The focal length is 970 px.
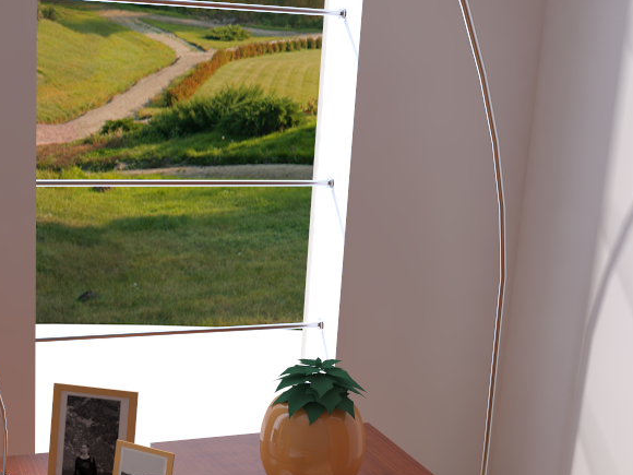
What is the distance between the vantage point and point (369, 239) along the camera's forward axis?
220cm

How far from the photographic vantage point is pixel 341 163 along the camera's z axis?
2.18m

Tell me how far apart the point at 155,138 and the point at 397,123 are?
191 centimetres

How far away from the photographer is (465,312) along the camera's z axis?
235 cm

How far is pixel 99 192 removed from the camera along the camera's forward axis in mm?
3885

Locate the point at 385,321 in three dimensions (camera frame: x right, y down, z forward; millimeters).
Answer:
(159, 195, 2261)

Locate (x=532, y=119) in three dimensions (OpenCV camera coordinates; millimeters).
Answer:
(498, -273, 2316)

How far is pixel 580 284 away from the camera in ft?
7.14

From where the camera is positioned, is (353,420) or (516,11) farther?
(516,11)

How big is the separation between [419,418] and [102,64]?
6.97 feet

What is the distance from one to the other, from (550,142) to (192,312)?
215cm

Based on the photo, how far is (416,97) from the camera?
7.15 feet

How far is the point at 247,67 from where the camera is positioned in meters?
3.89

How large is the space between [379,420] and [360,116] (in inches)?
28.5

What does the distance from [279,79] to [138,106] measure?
580 mm

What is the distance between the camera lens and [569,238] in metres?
2.21

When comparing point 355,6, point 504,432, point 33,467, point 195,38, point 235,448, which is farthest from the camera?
point 195,38

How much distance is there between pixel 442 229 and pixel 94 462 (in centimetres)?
111

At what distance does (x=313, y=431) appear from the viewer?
58.2 inches

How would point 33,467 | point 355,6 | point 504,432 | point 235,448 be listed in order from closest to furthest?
point 33,467 < point 235,448 < point 355,6 < point 504,432

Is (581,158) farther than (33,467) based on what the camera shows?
Yes

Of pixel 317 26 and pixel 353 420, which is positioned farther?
pixel 317 26

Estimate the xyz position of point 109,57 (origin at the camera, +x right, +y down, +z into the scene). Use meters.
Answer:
(-0.82, -0.71, 3.79)
